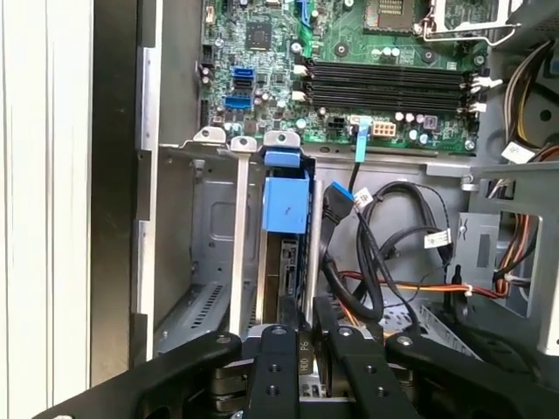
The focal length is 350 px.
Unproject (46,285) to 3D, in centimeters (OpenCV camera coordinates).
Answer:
(-23.0, 7.1, 33.7)

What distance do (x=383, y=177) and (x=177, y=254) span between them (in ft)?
0.64

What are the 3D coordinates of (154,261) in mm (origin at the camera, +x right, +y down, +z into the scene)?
(-59, 22, 162)

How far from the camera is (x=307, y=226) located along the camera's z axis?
178 mm

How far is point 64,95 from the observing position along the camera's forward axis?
1.045 feet

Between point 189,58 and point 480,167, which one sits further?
point 480,167

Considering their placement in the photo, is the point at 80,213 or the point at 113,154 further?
the point at 80,213

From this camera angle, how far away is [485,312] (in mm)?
268

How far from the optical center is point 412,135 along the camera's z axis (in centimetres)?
29.3

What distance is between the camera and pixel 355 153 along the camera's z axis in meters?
0.28

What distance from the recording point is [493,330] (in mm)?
253

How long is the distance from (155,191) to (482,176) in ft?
0.87

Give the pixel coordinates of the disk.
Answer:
(287, 210)

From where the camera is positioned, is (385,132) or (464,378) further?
(385,132)

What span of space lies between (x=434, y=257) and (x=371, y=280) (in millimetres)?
88

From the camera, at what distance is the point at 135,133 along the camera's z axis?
0.496ft

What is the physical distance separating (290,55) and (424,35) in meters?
0.12

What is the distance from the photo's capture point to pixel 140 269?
0.16 meters
